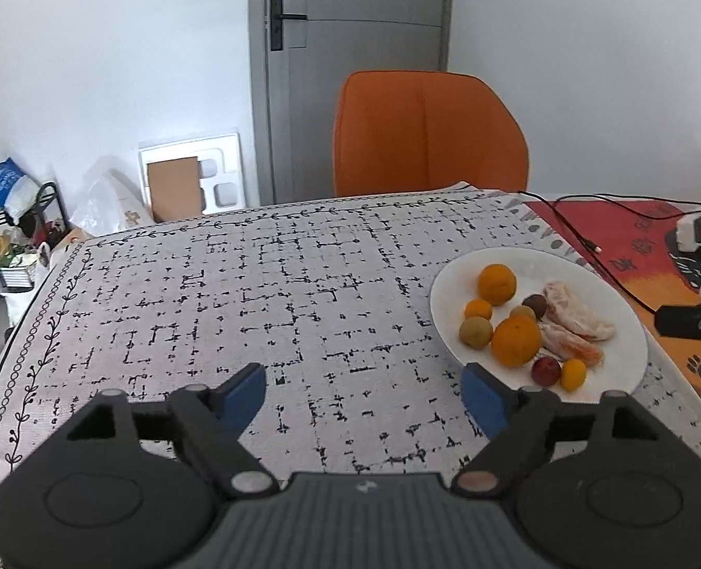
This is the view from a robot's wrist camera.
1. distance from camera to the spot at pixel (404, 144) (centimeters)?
76.4 cm.
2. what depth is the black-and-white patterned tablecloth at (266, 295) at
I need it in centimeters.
36.6 cm.
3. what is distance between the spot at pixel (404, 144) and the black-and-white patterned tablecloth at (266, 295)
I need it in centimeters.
53.6 cm.
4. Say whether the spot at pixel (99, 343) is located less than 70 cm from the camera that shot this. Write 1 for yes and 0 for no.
1
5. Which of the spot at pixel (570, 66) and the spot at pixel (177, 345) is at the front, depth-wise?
The spot at pixel (177, 345).
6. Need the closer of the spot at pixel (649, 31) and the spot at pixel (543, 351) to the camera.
The spot at pixel (543, 351).
